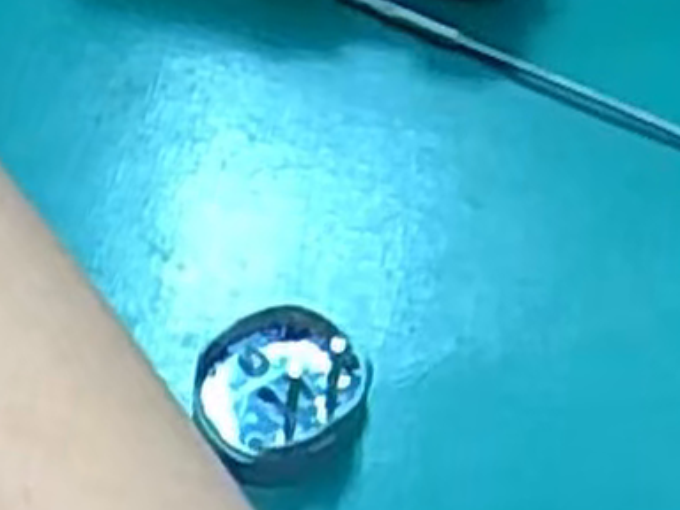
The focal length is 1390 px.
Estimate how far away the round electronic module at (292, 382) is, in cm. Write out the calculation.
Endpoints: (208, 443), (347, 336)
Real span ≈ 2.9 cm
Apparent span = √((347 − 208)² + (443 − 336)²) = 175 px
Depth = focal length × real span / apparent span = 1390 × 2.9 / 175 = 23.0 cm
